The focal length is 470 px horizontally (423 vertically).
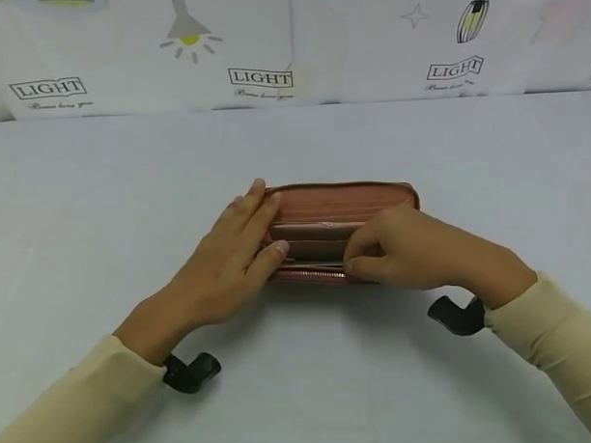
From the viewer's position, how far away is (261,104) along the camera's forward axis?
0.715 meters

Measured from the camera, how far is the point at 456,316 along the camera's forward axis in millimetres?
407

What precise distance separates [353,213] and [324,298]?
0.107 meters

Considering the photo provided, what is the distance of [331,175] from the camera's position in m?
0.629

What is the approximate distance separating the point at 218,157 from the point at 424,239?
383 millimetres

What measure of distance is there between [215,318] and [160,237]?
211mm

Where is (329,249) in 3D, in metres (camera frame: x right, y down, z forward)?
(0.037, 0.033, 0.499)

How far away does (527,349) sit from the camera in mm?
352

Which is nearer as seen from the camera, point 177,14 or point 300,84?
point 177,14

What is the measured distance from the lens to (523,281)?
34.4cm

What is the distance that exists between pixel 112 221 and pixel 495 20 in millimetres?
581

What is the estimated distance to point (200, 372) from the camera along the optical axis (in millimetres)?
443

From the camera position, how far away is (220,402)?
0.483 meters

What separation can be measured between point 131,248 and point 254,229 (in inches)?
7.95

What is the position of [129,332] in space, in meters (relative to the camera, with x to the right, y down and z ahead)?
(-0.132, 0.098, 0.401)

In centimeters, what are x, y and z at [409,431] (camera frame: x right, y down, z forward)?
(10.9, 22.1, 45.8)

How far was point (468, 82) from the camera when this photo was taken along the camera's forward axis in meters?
0.699

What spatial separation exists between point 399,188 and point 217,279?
0.233m

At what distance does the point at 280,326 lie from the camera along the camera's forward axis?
51.7 centimetres
